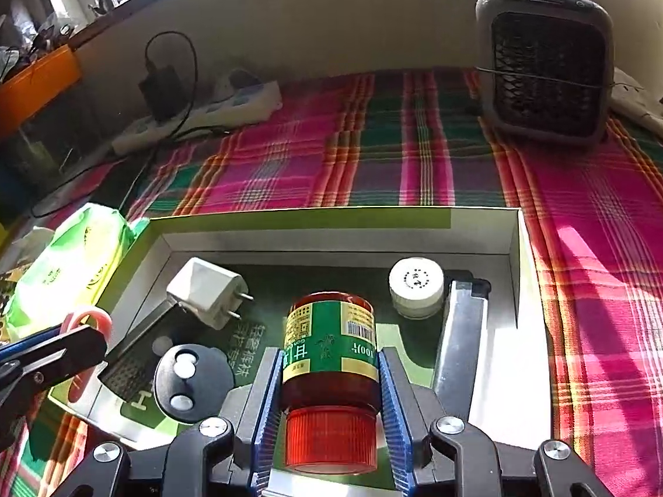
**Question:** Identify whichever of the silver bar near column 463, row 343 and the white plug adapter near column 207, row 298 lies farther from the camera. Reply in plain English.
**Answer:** Given the silver bar near column 463, row 343 and the white plug adapter near column 207, row 298, the farther one from the lens is the white plug adapter.

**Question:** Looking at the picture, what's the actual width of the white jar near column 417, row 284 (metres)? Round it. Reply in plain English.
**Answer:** The true width of the white jar near column 417, row 284 is 0.03 metres.

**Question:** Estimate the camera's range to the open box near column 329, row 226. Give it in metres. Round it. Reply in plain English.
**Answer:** Looking through the camera, the open box near column 329, row 226 is about 0.21 metres away.

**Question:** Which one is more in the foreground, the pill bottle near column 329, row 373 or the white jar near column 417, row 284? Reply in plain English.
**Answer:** In the comparison between the pill bottle near column 329, row 373 and the white jar near column 417, row 284, the closer to the camera is the pill bottle.

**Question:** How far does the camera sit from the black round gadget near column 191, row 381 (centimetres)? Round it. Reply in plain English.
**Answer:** The black round gadget near column 191, row 381 lies at roughly 16 centimetres from the camera.

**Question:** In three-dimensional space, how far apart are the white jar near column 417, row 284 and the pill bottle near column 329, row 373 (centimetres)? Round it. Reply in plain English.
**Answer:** Straight-line distance, the white jar near column 417, row 284 to the pill bottle near column 329, row 373: 8 centimetres.

